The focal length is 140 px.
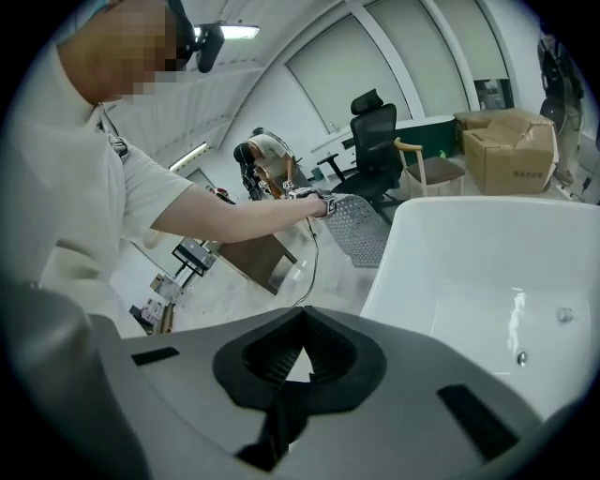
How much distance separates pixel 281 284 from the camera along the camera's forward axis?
147.4cm

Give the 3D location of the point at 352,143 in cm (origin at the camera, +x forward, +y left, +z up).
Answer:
(195.5, -76.3, 154.1)

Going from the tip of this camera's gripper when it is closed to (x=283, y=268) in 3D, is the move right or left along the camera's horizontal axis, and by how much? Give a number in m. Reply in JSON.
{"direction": "left", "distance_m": 0.233}

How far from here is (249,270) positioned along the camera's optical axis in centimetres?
121.2

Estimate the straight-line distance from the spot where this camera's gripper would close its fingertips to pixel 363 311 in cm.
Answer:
33.0

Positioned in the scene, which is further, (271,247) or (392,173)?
(271,247)

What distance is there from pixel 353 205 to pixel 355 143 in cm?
105.6

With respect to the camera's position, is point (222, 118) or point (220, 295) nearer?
point (220, 295)

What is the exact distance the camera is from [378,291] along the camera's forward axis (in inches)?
14.53

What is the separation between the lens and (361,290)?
38.04 inches

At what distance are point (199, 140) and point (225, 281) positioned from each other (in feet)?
12.455

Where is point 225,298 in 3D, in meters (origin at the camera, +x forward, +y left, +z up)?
(1.901, 1.181, -0.873)

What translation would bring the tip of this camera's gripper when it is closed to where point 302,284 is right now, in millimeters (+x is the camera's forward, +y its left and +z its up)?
(1213, 9, -365)

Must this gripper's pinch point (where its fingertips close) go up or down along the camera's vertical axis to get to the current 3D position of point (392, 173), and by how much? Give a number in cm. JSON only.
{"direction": "up", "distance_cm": 54.9}

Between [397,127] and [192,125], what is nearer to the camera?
[397,127]

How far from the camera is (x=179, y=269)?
147.63 inches

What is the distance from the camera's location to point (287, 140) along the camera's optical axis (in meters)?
2.875

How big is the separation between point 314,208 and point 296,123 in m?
3.124

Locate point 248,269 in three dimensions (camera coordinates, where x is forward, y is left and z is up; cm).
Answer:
(120.4, 48.9, -25.7)

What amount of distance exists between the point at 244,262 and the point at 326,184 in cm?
232.2

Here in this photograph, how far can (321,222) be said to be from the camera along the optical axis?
6.156 ft

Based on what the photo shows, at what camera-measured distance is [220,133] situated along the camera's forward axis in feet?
11.341

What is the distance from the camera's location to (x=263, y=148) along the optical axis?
1.307 m

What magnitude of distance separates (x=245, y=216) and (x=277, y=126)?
349.1cm

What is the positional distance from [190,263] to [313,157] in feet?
12.616

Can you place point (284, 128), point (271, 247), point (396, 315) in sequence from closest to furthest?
point (396, 315) → point (271, 247) → point (284, 128)

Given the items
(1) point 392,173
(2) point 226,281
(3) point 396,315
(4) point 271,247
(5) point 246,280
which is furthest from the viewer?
(2) point 226,281
